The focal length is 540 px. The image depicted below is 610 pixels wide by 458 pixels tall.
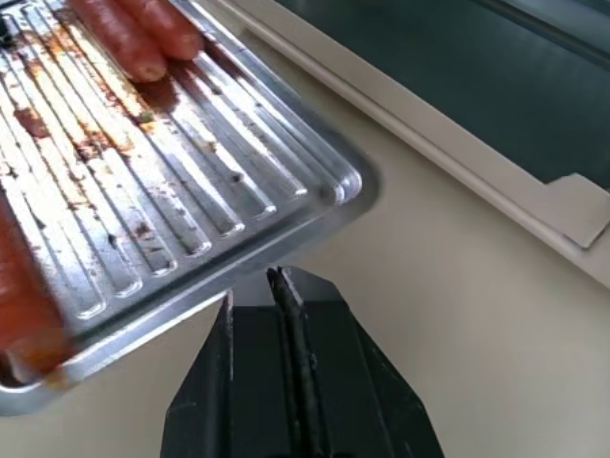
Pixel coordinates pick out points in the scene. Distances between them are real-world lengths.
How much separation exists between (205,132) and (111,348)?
0.106 metres

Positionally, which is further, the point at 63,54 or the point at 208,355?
the point at 63,54

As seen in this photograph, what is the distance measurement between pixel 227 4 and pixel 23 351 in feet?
0.654

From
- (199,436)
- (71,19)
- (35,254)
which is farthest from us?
(71,19)

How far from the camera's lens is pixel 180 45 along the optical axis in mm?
253

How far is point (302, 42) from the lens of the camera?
0.240 meters

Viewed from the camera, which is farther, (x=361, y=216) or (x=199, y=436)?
(x=361, y=216)

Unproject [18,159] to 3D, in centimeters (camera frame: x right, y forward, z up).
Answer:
(-13.0, 23.0, 3.2)

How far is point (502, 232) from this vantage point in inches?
9.57

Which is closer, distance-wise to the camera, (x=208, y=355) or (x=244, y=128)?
(x=208, y=355)

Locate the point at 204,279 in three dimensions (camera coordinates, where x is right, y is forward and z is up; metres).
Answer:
(-0.038, 0.197, -0.019)

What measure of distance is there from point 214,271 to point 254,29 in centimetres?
13.1

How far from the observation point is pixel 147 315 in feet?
0.618

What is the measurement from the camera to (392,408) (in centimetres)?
6.4

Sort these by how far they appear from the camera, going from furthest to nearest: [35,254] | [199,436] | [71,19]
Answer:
[71,19] > [35,254] > [199,436]

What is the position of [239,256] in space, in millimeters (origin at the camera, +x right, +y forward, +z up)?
(-25, 203, -11)

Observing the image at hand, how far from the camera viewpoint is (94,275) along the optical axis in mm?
196

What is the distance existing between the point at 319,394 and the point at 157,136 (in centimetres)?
19.7

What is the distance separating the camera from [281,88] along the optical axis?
25.5 cm

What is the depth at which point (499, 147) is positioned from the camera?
262 millimetres

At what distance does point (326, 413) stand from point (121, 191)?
0.181 m

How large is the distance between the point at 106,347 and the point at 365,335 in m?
0.134

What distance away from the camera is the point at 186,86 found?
25.7 cm
